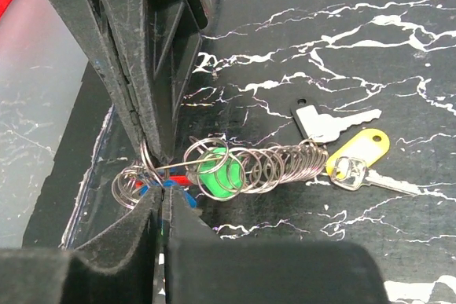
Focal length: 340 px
In this image, should the gripper shift left or right to narrow the gap between itself and the yellow key at (x=366, y=148)?
[A] left [B] right
Answer:
[B] right
Is the plain silver key at (x=352, y=175) outside the sphere of radius 10cm centered on the gripper fingertips?
[A] No [B] Yes
Answer:
[B] Yes
Can you tell me whether moving the gripper 3.3cm forward would leave its fingertips short of the yellow key at (x=366, y=148)?
[A] No [B] Yes
Answer:
[B] Yes
